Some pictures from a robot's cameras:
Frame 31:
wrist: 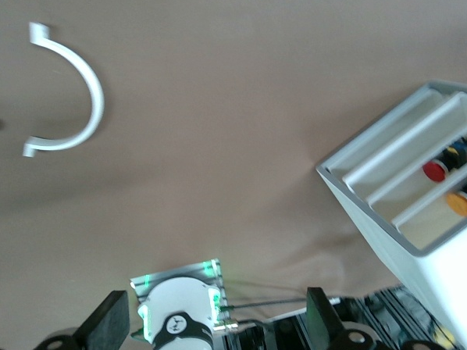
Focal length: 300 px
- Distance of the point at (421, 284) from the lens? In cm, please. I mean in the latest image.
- 44.9 centimetres
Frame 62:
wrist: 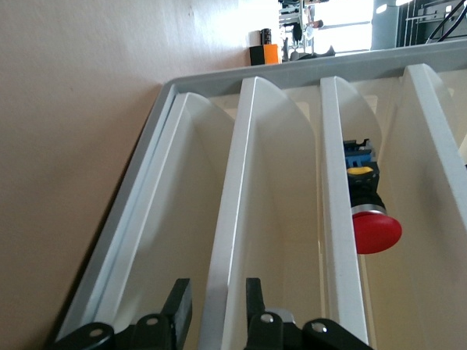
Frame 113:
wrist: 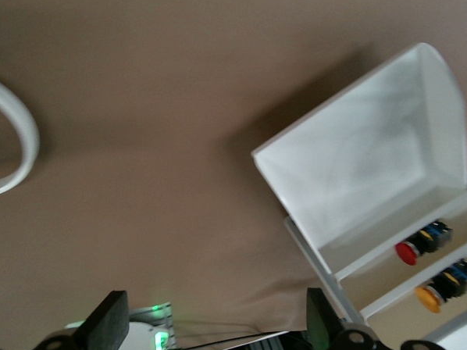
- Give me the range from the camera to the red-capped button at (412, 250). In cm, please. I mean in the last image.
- 43.6 centimetres
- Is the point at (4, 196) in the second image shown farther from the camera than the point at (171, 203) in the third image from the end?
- nope
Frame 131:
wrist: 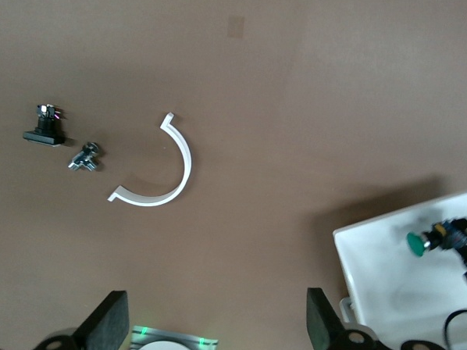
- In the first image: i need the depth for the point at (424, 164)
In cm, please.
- 46.9 centimetres
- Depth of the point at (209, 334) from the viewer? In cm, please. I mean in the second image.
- 14.4 centimetres
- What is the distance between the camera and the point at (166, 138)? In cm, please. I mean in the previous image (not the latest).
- 42.2 centimetres
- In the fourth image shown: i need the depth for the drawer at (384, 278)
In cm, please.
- 52.2 centimetres
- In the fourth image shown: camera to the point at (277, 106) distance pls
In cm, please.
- 49.4 centimetres
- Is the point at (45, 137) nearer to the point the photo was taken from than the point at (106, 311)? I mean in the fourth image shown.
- nope
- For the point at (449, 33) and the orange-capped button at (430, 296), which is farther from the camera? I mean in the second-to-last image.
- the point at (449, 33)
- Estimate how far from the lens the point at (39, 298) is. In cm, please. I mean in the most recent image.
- 65.6 centimetres
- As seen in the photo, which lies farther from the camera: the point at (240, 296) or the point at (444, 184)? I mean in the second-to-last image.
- the point at (240, 296)
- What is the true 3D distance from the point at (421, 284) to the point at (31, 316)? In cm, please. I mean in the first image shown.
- 75.2 centimetres
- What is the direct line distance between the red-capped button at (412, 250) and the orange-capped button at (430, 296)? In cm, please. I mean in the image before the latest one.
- 7.0 centimetres
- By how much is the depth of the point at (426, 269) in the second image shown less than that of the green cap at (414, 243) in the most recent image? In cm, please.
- 27.0 centimetres
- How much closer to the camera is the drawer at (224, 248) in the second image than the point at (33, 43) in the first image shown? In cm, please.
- 25.1 centimetres
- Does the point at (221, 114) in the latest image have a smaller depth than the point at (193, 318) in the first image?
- yep
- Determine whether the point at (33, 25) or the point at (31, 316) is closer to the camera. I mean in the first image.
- the point at (33, 25)
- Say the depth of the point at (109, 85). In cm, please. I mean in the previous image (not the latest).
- 36.3 centimetres
